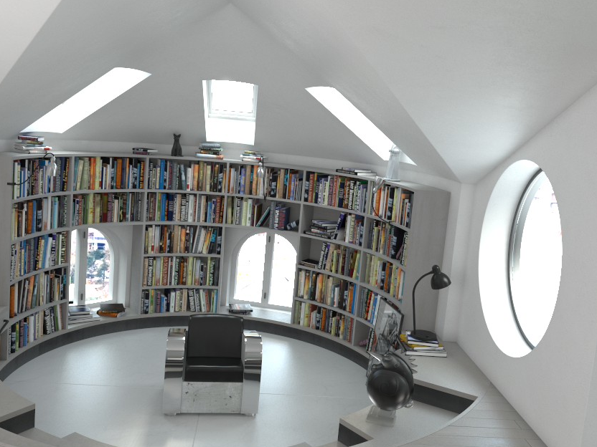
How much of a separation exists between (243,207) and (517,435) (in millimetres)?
4363

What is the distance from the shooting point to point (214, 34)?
5845 mm

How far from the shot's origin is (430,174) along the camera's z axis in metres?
6.39

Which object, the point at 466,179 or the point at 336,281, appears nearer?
the point at 466,179

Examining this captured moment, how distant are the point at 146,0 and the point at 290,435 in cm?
356

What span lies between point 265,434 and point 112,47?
10.9 feet

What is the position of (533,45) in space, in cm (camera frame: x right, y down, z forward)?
(126, -95, 335)

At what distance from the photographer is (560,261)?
19.7 m

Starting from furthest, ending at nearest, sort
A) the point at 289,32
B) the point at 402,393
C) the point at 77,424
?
the point at 77,424 > the point at 289,32 > the point at 402,393

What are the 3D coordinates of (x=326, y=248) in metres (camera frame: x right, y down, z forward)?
(0.32, 0.28, 7.34)

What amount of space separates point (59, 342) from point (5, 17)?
14.0ft

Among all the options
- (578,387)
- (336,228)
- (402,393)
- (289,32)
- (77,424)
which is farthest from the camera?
(336,228)

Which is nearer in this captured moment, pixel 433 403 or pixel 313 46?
pixel 313 46

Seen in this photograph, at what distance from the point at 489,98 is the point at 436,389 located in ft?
7.39

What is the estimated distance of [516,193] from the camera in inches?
208

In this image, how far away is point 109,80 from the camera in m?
6.37

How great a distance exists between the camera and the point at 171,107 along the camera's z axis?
6.89m

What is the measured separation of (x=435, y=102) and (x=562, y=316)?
1574mm

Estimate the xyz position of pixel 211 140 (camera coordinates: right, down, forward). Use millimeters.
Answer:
(-1051, -1009, 7664)

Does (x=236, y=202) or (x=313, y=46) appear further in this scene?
(x=236, y=202)

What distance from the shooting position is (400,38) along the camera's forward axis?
336 cm

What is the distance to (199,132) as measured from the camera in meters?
7.47

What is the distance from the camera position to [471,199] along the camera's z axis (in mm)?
5692
